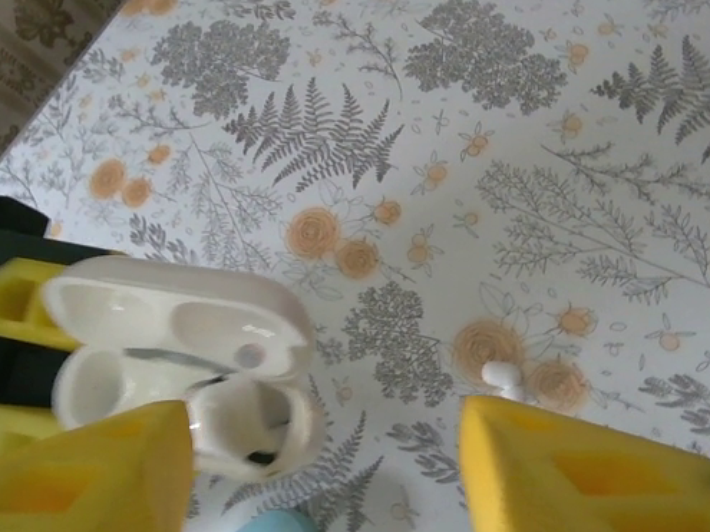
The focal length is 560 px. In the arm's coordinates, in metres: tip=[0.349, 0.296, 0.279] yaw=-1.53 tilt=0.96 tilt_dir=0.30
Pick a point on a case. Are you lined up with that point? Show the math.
Case: at (187, 363)
Where the gripper would land if lowered vertically: (485, 475)
Error right in the image ≈ -0.034 m
Error up in the image ≈ 0.015 m
Image right, in the arm's axes = (cos(yaw), sin(yaw)) = (cos(-1.53), sin(-1.53)) = (0.041, -0.999)
Image up, in the arm's axes = (-sin(yaw), cos(yaw)) = (0.999, 0.041)
Move = error right × image right + error up × image up = -0.034 × (0.041, -0.999) + 0.015 × (0.999, 0.041) = (0.014, 0.035) m
Target = tip + move = (0.349, 0.296) + (0.014, 0.035) = (0.363, 0.331) m
Distance to move = √(0.014² + 0.035²) = 0.038 m
Lined up (within 0.02 m)? 0.038 ≥ 0.02, so no
